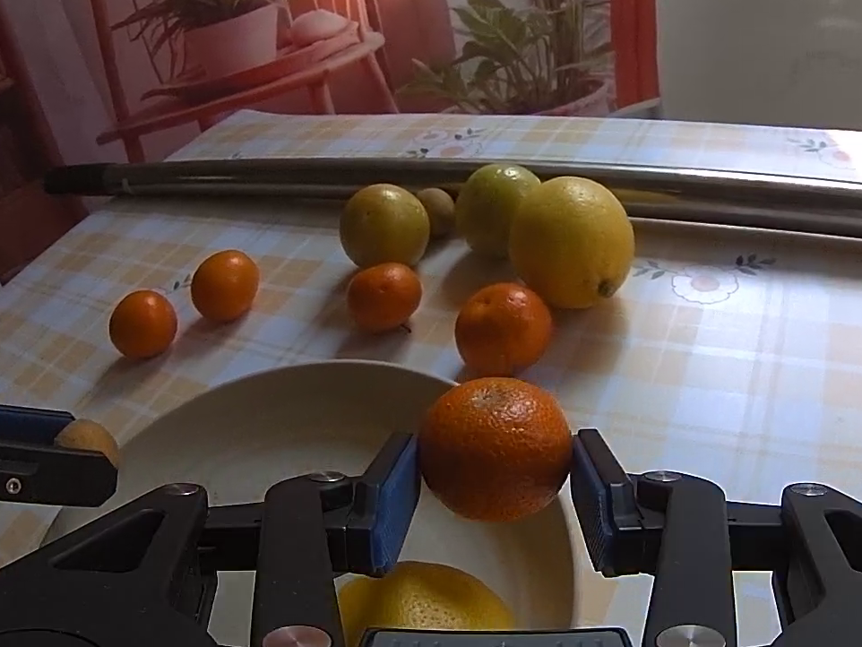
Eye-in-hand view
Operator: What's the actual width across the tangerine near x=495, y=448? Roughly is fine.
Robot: around 3 cm
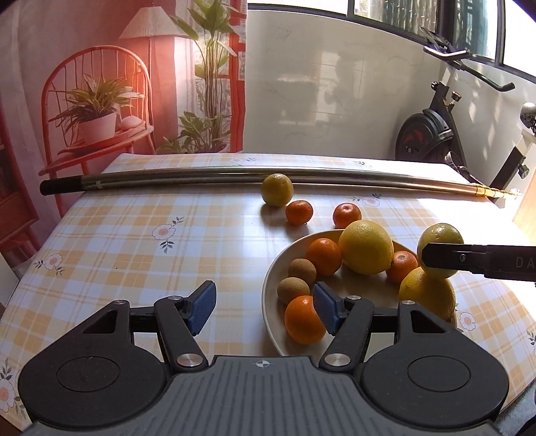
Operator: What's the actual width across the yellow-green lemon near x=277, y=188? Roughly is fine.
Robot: around 5 cm
